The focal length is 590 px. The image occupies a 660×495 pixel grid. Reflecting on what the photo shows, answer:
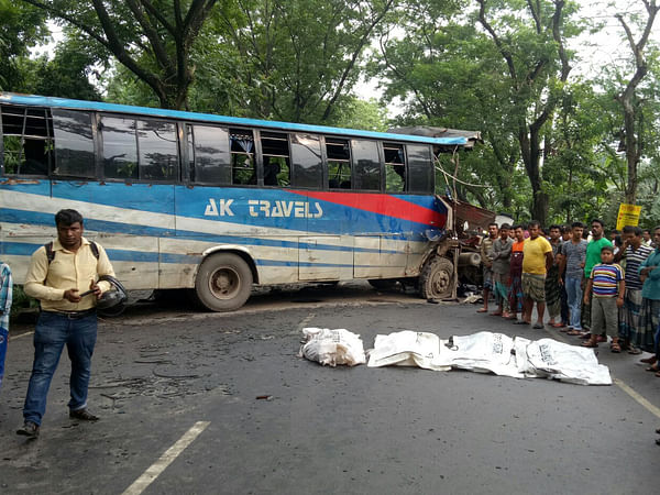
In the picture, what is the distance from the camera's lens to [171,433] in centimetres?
452

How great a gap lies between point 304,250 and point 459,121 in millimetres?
11170

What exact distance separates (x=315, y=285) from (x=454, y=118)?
9.30 metres

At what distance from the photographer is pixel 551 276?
9867 millimetres

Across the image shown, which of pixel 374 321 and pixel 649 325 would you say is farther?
pixel 374 321

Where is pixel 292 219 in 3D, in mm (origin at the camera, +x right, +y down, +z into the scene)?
(-704, -526, 11037)

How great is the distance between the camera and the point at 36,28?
15.4m

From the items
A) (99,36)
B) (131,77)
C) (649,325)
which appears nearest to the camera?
(649,325)

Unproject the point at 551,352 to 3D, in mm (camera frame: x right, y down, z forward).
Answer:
(2607, 1235, 6762)

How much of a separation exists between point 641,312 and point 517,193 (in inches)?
698

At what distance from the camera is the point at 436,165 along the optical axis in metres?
14.3

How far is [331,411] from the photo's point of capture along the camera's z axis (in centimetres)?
505

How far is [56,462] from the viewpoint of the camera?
13.1 feet

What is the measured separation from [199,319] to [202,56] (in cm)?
758

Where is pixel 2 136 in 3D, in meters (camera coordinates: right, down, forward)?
(-4.55, -1.54, 8.42)

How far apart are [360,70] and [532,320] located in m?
15.4

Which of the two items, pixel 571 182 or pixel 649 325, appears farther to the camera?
pixel 571 182

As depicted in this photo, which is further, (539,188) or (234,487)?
(539,188)

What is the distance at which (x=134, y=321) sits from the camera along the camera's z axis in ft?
31.3

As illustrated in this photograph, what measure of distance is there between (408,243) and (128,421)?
870cm

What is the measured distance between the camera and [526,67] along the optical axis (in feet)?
61.7

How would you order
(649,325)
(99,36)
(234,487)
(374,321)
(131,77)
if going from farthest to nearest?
(131,77), (99,36), (374,321), (649,325), (234,487)

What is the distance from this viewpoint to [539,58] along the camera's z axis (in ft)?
59.3
